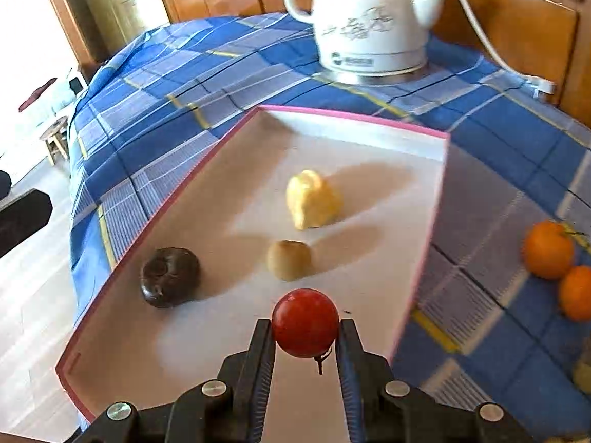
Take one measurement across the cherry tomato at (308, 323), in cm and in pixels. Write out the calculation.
Physical span ≈ 2.6 cm
Opposite edges: (289, 354), (326, 296)
Span in the image = √((326 - 289)² + (354 - 296)²) = 69 px
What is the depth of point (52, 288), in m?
0.970
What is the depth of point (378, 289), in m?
0.193
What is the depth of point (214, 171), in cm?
26.7
